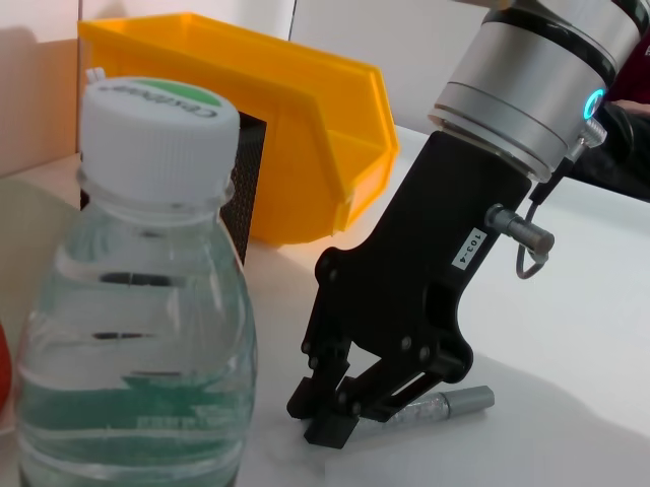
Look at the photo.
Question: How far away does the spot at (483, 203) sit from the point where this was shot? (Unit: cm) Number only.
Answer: 23.6

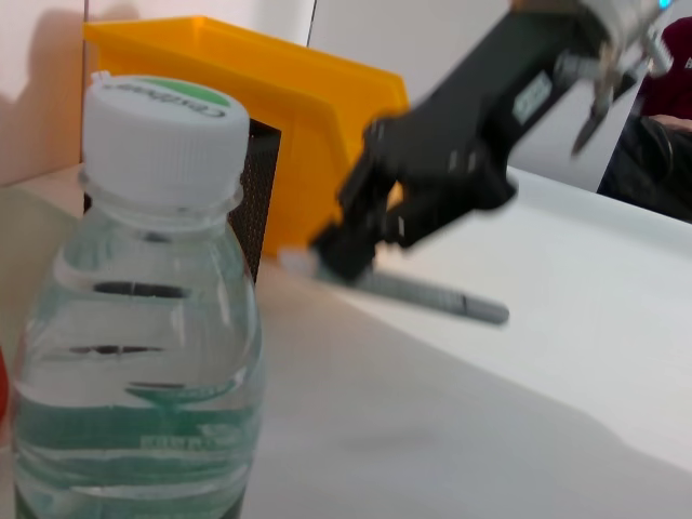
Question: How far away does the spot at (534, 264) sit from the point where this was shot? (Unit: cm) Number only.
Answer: 55.1

